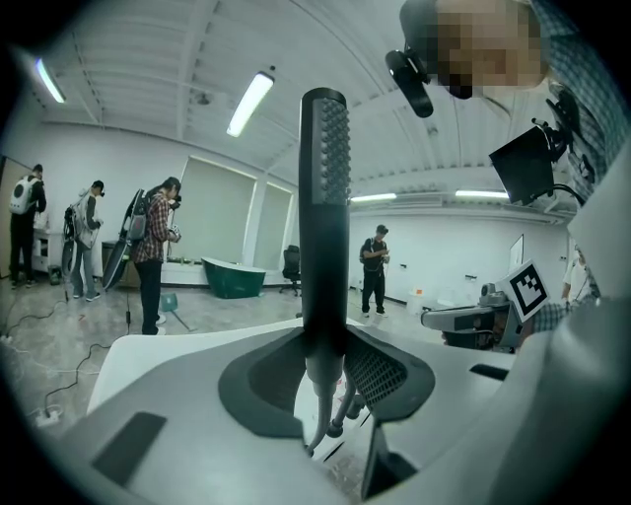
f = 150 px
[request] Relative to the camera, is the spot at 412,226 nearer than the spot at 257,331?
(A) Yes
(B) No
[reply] (B)
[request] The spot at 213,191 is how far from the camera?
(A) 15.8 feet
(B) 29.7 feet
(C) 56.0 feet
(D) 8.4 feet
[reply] (D)
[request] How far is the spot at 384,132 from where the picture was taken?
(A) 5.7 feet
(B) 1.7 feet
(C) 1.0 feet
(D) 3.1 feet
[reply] (A)
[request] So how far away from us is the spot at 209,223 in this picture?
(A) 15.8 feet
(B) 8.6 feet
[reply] (B)
